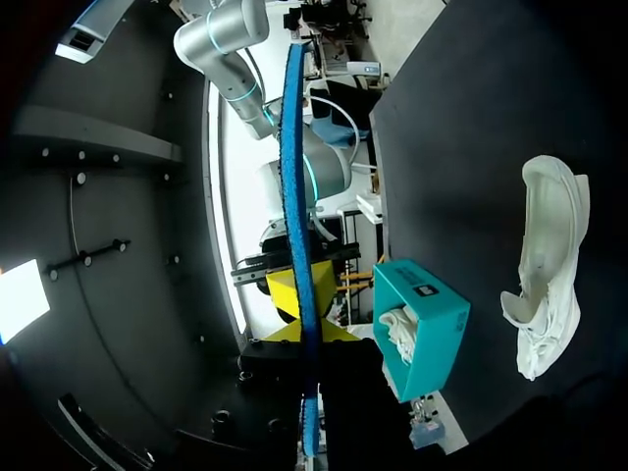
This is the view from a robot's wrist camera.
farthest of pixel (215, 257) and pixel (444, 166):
pixel (215, 257)
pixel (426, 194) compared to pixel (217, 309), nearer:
pixel (426, 194)
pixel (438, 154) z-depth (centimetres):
41.9
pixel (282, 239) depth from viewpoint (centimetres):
22.5
